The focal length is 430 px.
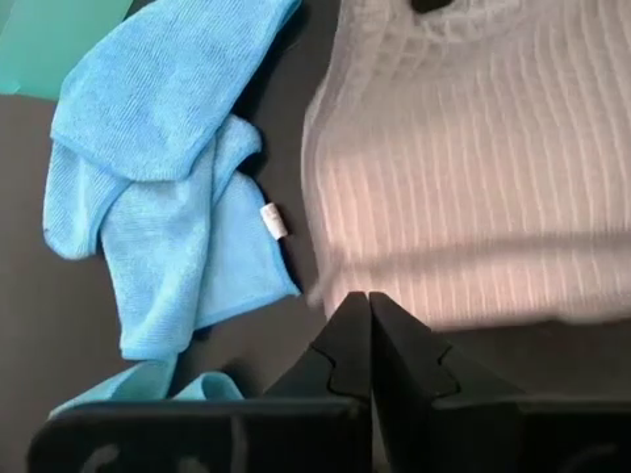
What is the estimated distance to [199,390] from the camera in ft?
0.801

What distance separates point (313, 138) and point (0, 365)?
311mm

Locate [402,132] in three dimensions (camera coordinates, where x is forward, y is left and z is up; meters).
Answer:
(0.227, -0.047, 0.056)

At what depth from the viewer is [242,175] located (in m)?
0.258

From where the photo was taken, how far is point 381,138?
230 mm

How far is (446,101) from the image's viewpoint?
0.219m

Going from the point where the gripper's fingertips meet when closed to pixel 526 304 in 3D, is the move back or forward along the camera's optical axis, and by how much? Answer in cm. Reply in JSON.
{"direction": "forward", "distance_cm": 9.6}

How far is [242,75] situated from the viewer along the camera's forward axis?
251 mm

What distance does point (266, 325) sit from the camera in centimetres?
26.3

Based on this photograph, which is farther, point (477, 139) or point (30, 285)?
point (30, 285)

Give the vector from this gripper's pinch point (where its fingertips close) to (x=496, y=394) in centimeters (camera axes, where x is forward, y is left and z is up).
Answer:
(-5.2, -1.1, -0.1)

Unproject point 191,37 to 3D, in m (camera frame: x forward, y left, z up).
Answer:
(0.255, 0.074, 0.118)

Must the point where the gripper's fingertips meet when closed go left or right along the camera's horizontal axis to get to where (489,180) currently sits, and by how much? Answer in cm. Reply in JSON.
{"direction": "right", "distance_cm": 7.4}

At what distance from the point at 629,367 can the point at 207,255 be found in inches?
9.07

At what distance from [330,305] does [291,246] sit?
0.043m

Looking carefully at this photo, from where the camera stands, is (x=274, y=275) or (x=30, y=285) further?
(x=30, y=285)

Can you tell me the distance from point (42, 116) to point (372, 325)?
34.6 centimetres

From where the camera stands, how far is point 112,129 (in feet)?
0.861

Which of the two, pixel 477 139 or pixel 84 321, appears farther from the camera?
pixel 84 321

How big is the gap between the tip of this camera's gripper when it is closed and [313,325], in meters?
0.147

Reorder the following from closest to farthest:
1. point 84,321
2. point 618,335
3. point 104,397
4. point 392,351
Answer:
point 392,351
point 618,335
point 104,397
point 84,321

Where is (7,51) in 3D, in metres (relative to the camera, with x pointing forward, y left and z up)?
(0.249, 0.177, 0.106)

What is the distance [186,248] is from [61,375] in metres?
0.156

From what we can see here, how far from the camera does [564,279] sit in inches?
7.84

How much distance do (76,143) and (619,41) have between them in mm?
301

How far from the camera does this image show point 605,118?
194 millimetres

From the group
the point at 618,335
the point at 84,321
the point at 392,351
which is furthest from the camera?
the point at 84,321
